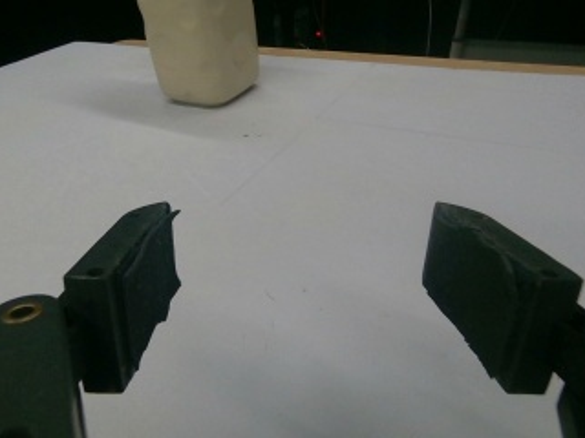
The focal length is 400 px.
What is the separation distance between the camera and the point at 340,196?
0.792 ft

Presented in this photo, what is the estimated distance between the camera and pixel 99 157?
0.299m

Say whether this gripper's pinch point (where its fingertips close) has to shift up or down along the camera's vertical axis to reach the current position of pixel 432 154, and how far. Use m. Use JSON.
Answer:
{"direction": "up", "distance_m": 0.052}

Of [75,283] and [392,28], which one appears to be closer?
[75,283]

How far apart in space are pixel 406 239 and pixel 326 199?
54 millimetres

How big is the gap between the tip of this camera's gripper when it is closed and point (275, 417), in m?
0.068

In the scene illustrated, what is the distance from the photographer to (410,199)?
0.770 feet

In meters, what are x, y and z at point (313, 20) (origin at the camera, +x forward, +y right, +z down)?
(1.735, 0.090, -0.865)

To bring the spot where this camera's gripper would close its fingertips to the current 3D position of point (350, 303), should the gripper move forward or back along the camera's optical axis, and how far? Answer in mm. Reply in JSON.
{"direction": "forward", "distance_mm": 65}

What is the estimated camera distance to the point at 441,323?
6.61 inches

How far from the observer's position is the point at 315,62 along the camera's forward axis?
45.0 cm

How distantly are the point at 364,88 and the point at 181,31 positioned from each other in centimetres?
17.1

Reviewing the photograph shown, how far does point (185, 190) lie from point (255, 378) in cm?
14.3

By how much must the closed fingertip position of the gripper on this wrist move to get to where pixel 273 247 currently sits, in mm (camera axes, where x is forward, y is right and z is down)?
(96, -12, 6)

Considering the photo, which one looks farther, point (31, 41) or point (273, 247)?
point (31, 41)

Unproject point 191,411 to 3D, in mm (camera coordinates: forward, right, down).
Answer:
(141, -37, 70)

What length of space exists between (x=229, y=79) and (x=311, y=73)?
107 mm

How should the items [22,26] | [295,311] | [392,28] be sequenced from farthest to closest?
[392,28]
[22,26]
[295,311]

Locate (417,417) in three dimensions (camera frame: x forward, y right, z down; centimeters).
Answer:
(13.8, 4.3, 6.8)

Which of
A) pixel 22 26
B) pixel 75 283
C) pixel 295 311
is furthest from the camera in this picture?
pixel 22 26

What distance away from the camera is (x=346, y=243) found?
0.684 feet

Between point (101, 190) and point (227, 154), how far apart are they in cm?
9.1

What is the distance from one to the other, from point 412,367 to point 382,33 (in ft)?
5.452

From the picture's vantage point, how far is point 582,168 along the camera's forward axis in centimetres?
25.2

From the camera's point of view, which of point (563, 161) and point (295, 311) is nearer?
point (295, 311)

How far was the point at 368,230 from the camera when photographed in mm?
215

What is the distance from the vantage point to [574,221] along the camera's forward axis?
0.702 feet
